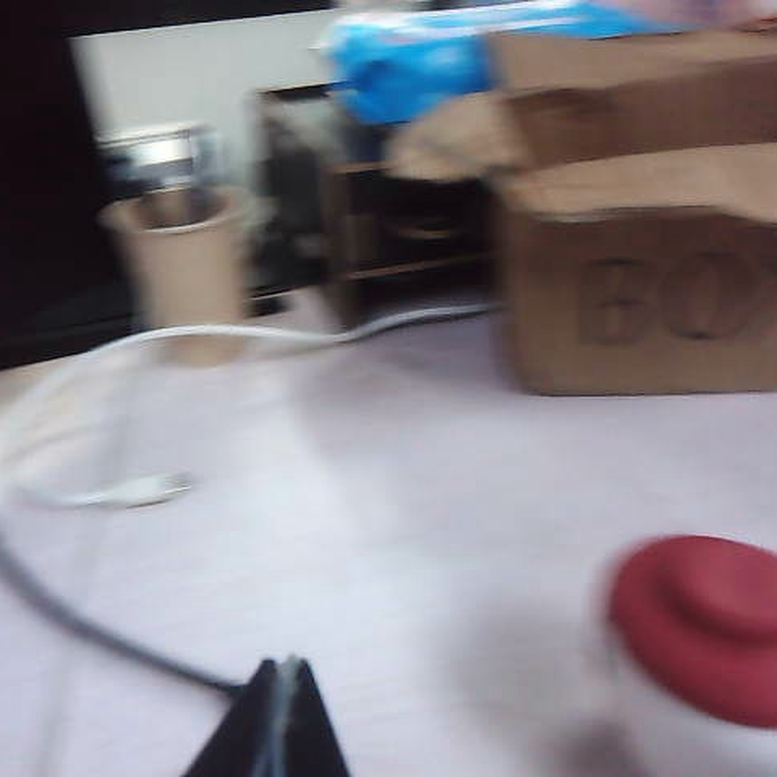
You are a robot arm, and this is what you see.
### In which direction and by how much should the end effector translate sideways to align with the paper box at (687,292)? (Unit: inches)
7 in right.

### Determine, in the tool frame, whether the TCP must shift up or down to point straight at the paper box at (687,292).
Down.

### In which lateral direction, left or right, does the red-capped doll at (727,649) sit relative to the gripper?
Right.

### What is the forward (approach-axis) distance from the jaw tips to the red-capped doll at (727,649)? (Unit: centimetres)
Roughly 6 cm.

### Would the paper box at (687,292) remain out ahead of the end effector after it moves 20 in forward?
Nope.

